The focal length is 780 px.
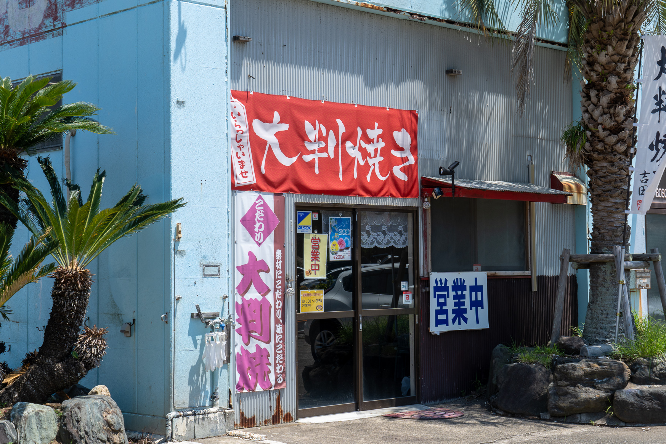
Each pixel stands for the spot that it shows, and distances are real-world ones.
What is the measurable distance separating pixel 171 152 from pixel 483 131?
16.0 ft

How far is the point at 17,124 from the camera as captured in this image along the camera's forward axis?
7.67 meters

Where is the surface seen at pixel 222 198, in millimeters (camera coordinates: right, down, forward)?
(-1198, -251, 8399)

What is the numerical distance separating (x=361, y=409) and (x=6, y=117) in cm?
525

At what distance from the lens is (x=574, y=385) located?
29.4 feet

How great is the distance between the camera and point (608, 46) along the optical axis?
9.72 m

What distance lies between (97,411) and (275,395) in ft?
7.32

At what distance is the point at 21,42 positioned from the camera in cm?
990

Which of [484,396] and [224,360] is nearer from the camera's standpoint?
[224,360]

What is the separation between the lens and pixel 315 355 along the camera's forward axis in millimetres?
9230

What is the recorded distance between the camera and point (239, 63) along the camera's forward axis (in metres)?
8.77

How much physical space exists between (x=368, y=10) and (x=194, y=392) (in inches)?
203

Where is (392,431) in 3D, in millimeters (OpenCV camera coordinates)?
(649, 2304, 8542)

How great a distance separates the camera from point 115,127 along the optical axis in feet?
28.5

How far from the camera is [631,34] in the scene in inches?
385

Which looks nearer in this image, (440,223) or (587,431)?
(587,431)

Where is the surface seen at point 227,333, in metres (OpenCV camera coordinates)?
(-1.14, 1.20, 8.37)

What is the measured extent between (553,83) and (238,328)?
661cm

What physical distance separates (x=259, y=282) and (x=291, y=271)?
46 centimetres

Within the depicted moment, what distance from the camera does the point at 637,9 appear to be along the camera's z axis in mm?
9706
